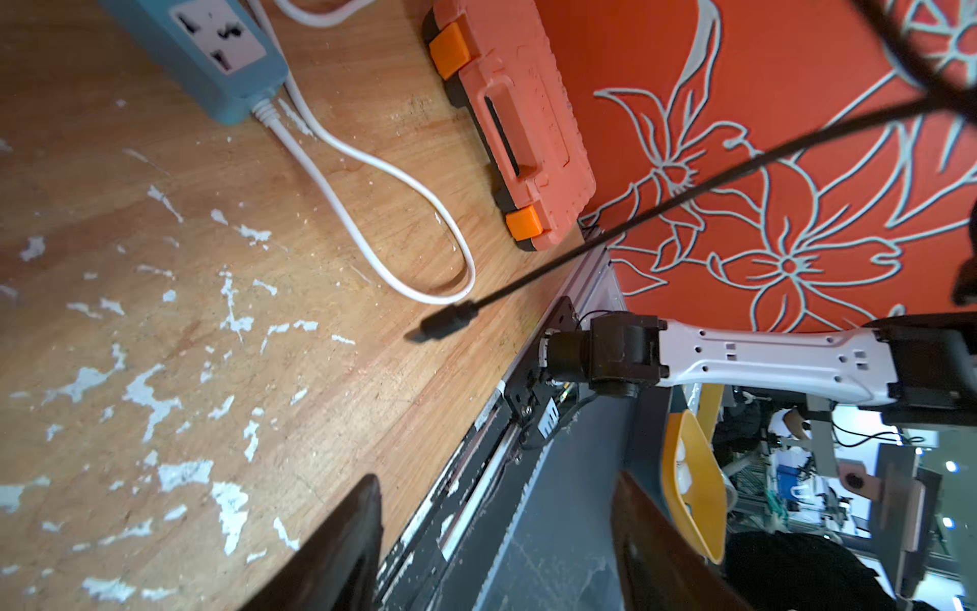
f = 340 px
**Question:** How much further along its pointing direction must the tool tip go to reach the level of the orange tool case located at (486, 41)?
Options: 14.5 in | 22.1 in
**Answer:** 14.5 in

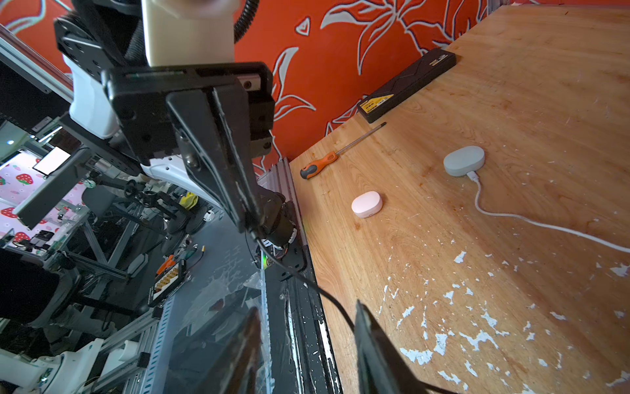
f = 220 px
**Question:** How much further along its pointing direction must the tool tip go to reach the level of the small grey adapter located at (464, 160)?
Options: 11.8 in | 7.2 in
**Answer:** 11.8 in

